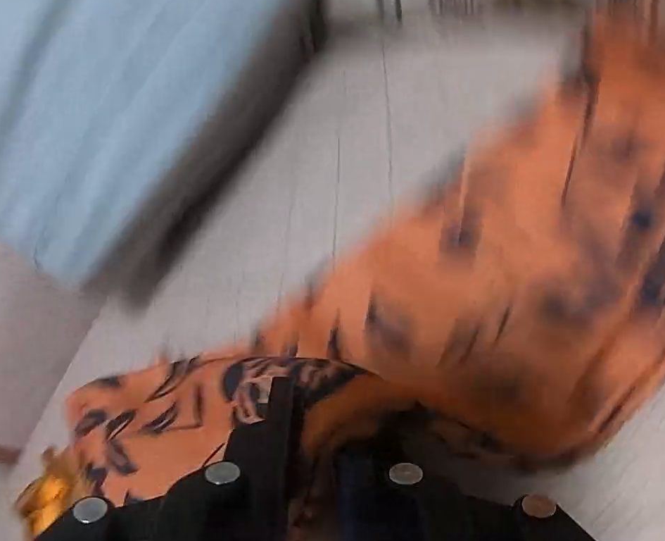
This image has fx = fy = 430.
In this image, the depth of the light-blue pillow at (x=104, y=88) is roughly 25.4 centimeters.
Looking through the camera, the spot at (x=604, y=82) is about 14.2 centimeters away.
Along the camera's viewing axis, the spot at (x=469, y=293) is 15.4 centimeters out.
